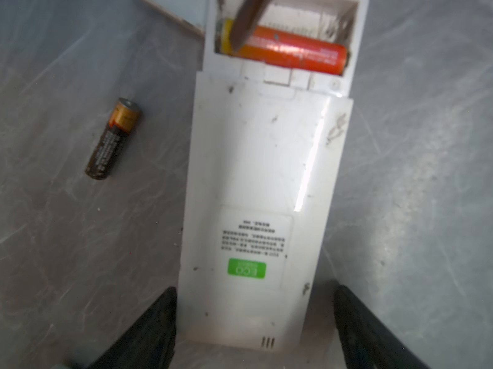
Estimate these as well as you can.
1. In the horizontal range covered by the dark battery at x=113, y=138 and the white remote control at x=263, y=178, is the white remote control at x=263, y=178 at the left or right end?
right
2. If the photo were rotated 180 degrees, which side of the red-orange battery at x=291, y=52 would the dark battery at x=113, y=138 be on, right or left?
right
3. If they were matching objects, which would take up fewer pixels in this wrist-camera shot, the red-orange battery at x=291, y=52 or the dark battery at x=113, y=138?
the dark battery
